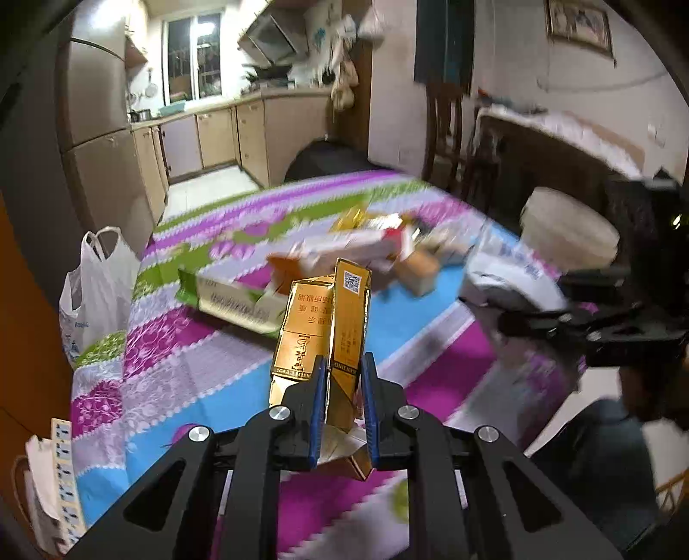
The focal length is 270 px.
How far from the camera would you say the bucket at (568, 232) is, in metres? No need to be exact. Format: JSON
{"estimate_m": 0.35}
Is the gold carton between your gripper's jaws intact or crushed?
Crushed and partly flattened
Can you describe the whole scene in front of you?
I see a table covered with a colourful striped cloth, with empty packaging and other litter scattered on it. A gold carton is between the jaws in front of me, and another dark gripper is on the right. A kitchen with cabinets and a window is in the background.
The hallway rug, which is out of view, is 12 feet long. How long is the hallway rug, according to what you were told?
The hallway rug is 12 feet long.
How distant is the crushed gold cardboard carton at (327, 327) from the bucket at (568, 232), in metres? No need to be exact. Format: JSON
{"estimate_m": 0.50}
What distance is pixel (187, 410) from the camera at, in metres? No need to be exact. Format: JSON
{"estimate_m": 0.17}
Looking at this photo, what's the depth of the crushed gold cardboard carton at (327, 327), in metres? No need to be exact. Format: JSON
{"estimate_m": 0.13}
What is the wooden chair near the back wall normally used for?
It is normally used for sitting on.
